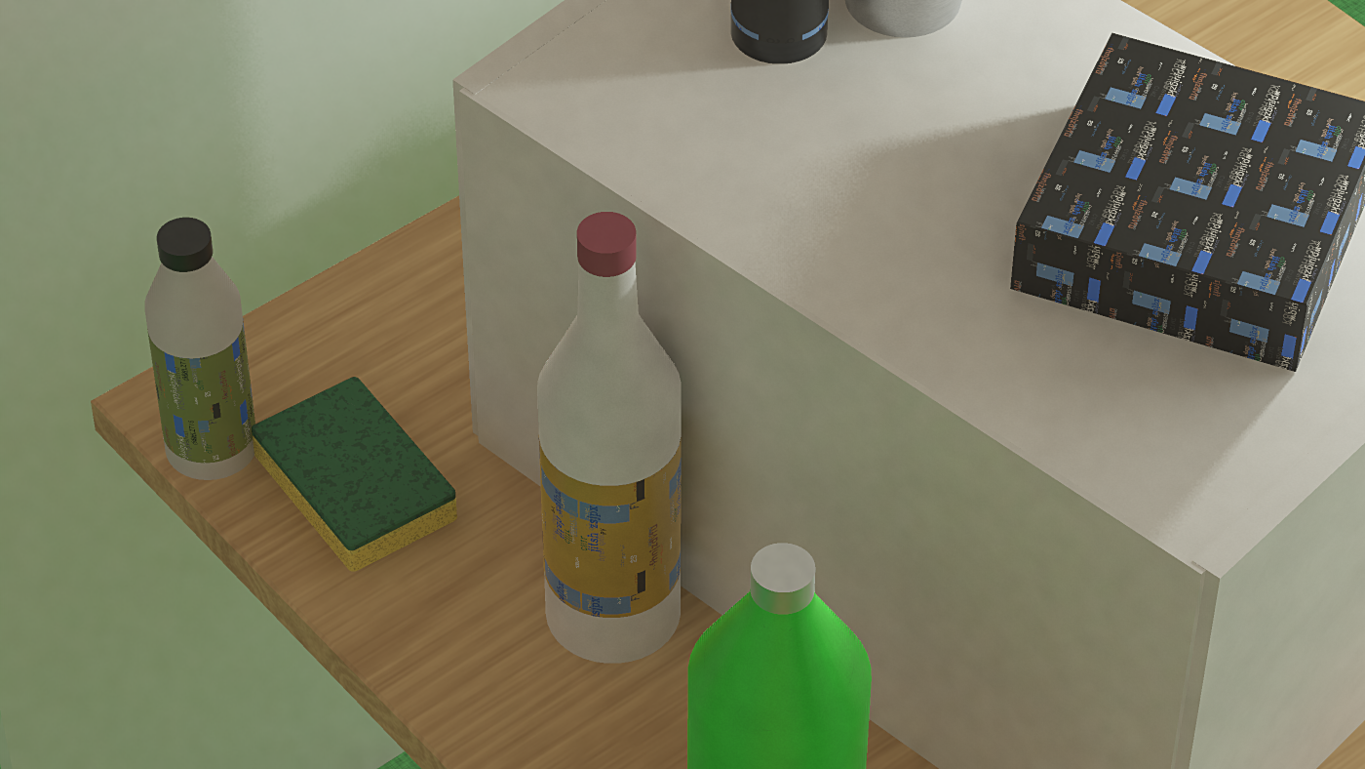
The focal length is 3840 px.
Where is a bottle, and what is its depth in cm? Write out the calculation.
Location: (610, 464)
Endpoints: (539, 437), (680, 437)
Apparent span = 680 - 539 = 141 px
True span ≈ 7.4 cm
Distance from the camera = focal length × true span / apparent span = 3840 × 7.4 / 141 = 201.5 cm
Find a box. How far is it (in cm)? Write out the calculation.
Location: (1196, 202)
Endpoints: (1051, 155), (1349, 242)
Apparent span = √((1349 - 1051)² + (242 - 155)²) = 310 px
True span ≈ 15.5 cm
Distance from the camera = focal length × true span / apparent span = 3840 × 15.5 / 310 = 192.0 cm
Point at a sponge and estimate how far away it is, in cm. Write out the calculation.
Location: (354, 473)
Endpoints: (303, 514), (404, 431)
Apparent span = √((404 - 303)² + (514 - 431)²) = 131 px
True span ≈ 7.7 cm
Distance from the camera = focal length × true span / apparent span = 3840 × 7.7 / 131 = 225.7 cm
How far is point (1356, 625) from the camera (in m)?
2.01
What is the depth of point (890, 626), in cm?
203.8
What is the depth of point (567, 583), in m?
2.10
